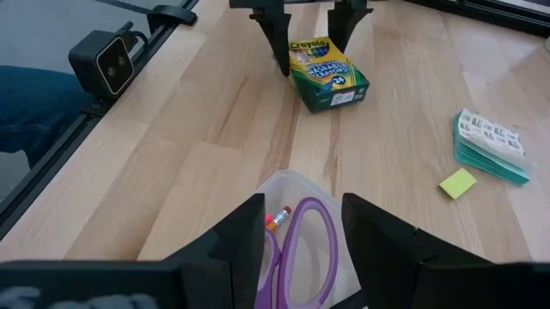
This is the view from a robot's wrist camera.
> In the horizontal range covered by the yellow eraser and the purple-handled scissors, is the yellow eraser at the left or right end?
right
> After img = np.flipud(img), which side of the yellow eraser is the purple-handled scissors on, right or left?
left
